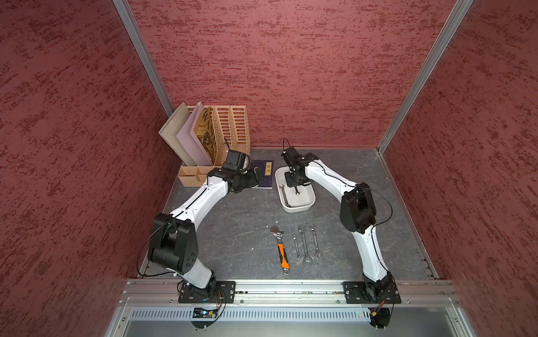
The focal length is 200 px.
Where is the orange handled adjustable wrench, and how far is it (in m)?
(275, 232), 0.894 m
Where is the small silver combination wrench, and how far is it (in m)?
(298, 256), 0.841 m
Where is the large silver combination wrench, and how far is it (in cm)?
(308, 261), 82.4 cm
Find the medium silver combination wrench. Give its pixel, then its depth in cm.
(318, 254), 84.4 cm
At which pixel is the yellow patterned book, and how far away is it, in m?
(205, 132), 1.018 m
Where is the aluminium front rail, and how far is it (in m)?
(419, 293), 0.774 m
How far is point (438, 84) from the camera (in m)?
0.842
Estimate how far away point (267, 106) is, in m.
1.052
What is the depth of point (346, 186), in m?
0.599
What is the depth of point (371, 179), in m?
1.094
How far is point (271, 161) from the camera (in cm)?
115.0
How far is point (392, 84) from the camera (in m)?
0.957
